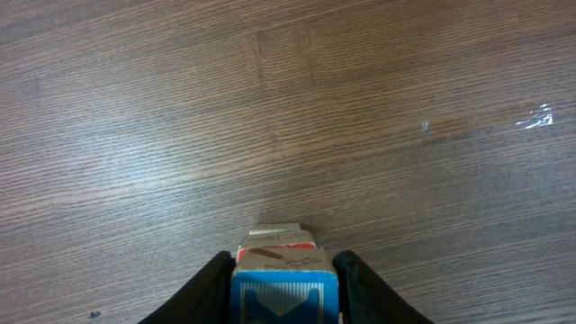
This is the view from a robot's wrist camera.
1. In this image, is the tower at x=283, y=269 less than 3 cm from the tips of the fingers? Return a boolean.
True
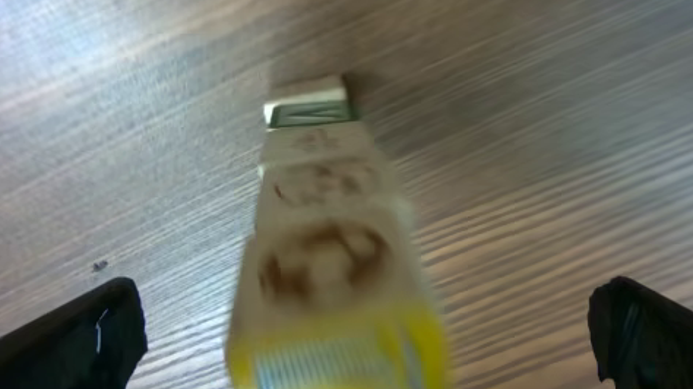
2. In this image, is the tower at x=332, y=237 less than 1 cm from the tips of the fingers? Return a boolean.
False
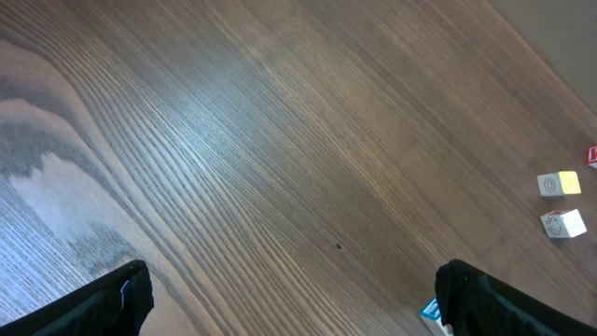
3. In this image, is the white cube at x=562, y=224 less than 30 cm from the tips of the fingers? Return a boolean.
False
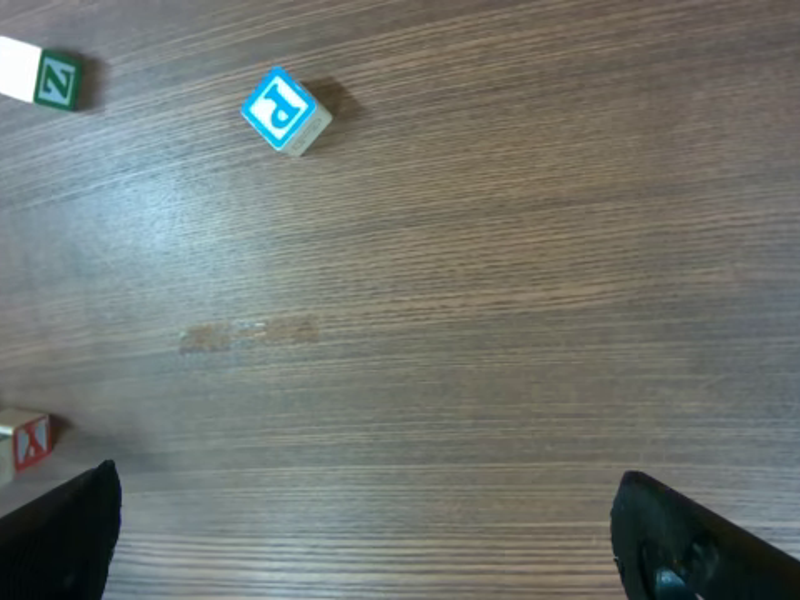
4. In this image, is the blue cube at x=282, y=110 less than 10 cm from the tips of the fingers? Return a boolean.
False
